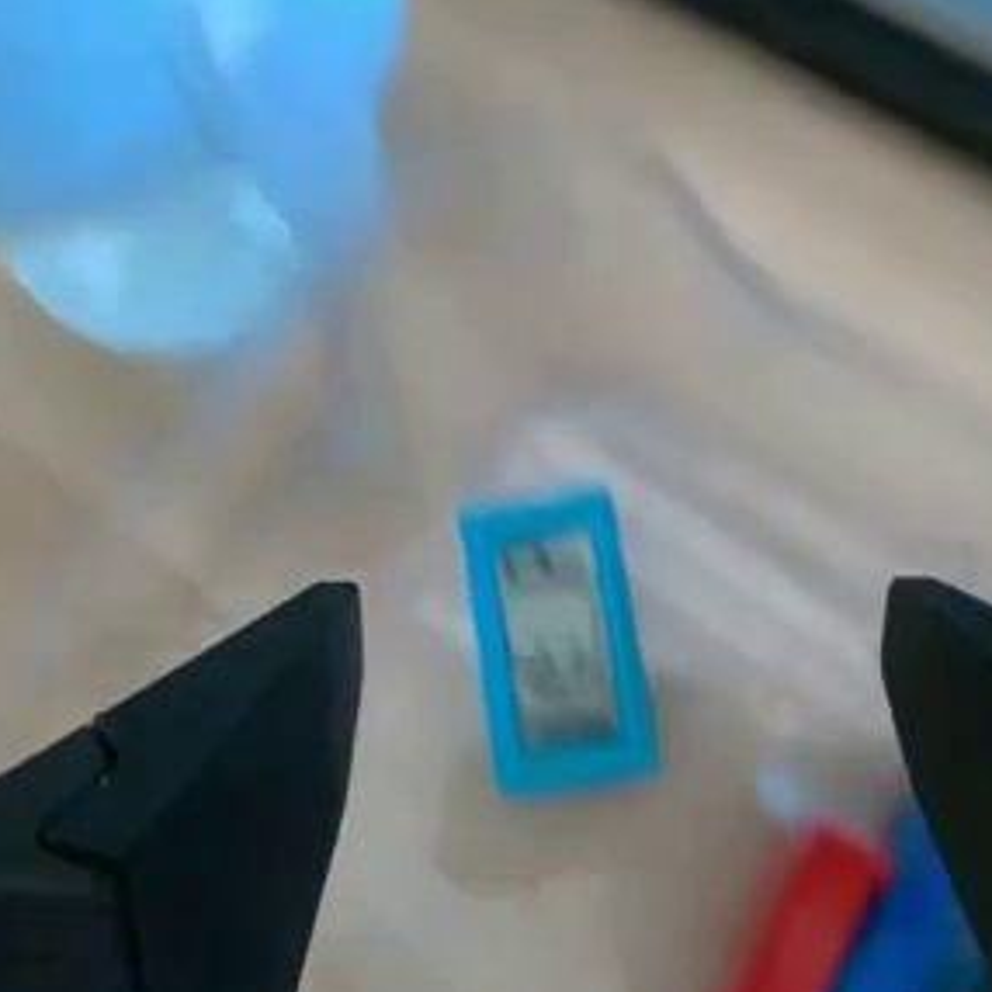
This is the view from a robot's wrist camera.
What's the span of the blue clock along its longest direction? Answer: 6.4 cm
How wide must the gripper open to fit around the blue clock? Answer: 3.4 cm
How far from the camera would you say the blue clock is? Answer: 24.8 cm
